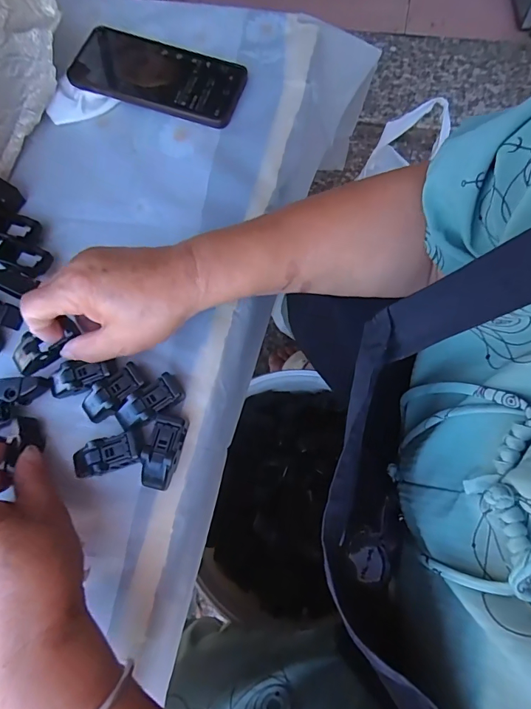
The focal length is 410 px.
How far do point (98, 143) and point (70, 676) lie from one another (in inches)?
16.19

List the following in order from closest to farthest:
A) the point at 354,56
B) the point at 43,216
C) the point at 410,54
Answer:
the point at 43,216
the point at 354,56
the point at 410,54

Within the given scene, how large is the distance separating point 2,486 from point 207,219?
0.844 ft

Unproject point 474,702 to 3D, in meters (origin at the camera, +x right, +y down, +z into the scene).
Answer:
(0.089, 0.148, 0.184)

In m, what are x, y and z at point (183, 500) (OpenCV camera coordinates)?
(-0.057, 0.101, 0.289)

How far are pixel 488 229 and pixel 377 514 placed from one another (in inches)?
7.85

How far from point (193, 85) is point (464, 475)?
414mm

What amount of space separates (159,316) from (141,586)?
0.177 meters

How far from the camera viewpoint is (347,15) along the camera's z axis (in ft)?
3.799

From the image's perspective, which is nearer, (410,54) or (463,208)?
(463,208)

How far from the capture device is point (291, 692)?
1.081 feet

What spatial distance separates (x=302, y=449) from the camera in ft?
1.709

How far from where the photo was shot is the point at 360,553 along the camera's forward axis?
27.7 cm

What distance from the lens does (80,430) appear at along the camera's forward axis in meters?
0.308

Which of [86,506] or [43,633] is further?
[86,506]

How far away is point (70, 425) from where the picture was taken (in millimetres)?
310

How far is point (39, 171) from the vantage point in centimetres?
38.3

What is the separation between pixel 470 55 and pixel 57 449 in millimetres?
1305

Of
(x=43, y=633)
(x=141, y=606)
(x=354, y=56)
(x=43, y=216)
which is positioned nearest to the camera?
(x=43, y=633)

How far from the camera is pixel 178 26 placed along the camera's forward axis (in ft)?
1.457

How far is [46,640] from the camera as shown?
203mm

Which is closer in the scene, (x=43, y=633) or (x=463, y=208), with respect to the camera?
(x=43, y=633)

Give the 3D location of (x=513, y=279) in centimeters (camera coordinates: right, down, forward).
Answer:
(10.4, -3.2, 17.4)
